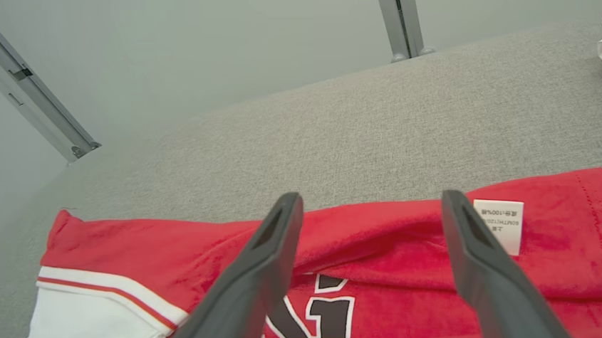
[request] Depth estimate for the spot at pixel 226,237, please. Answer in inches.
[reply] 10.5 in
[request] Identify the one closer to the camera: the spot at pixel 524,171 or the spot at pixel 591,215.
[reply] The spot at pixel 591,215
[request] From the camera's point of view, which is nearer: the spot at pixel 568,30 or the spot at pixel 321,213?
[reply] The spot at pixel 321,213
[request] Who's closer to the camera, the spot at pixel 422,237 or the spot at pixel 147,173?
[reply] The spot at pixel 422,237
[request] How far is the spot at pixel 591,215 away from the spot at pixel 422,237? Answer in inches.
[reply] 3.8 in
